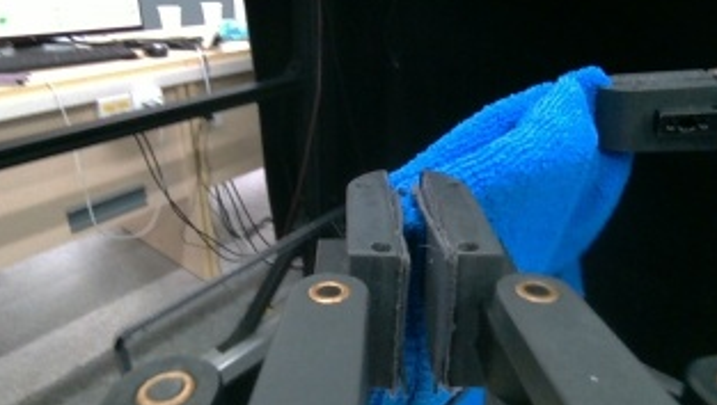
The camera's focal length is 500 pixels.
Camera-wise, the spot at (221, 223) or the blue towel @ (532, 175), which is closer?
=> The blue towel @ (532, 175).
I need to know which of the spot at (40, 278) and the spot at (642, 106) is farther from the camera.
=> The spot at (40, 278).
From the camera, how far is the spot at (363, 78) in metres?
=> 1.37 m.
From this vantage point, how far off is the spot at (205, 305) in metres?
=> 1.56 m.
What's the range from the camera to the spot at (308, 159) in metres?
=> 1.37 m.
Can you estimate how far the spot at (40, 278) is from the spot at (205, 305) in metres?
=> 0.61 m.
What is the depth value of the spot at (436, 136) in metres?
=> 1.35 m.
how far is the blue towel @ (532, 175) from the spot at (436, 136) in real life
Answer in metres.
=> 1.25 m.
